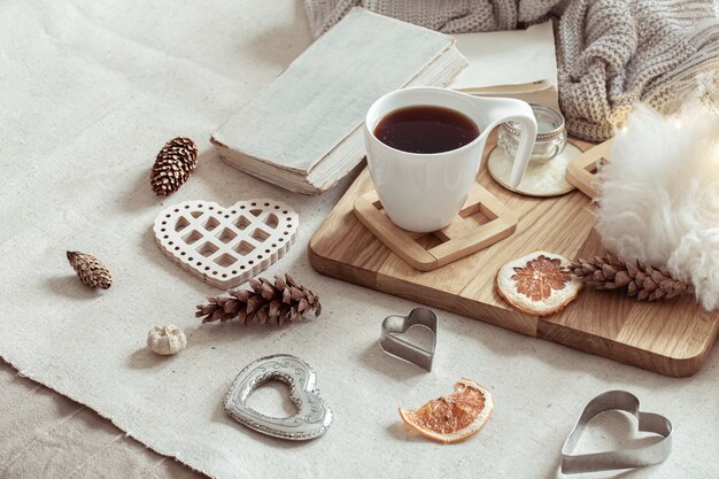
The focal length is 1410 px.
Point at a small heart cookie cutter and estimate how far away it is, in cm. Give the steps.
Position in the image: (620, 454)
Edges: (562, 450), (671, 424)
Span in pixels = √((671 - 562)² + (450 - 424)²) = 112 px
Physical span ≈ 7.2 cm
Distance from the camera = focal length · physical span / span in pixels = 1410 · 7.2 / 112 = 90.6 cm
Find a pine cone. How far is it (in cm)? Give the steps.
Position in the image: (262, 302)
Edges: (195, 311), (318, 296)
Span in pixels = √((318 - 195)² + (311 - 296)²) = 124 px
Physical span ≈ 8.7 cm
Distance from the camera = focal length · physical span / span in pixels = 1410 · 8.7 / 124 = 98.9 cm
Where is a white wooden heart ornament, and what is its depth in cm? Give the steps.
Position in the image: (226, 238)
Edges: (157, 241), (295, 233)
Span in pixels = √((295 - 157)² + (241 - 233)²) = 138 px
Physical span ≈ 10.4 cm
Distance from the camera = focal length · physical span / span in pixels = 1410 · 10.4 / 138 = 106.3 cm
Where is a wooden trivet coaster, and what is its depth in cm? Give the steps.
Position in the image: (448, 237)
Edges: (360, 222), (516, 226)
Span in pixels = √((516 - 360)² + (226 - 222)²) = 156 px
Physical span ≈ 11.5 cm
Distance from the camera = focal length · physical span / span in pixels = 1410 · 11.5 / 156 = 103.9 cm
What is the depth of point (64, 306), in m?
1.015
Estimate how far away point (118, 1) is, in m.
1.330
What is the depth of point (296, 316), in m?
0.991
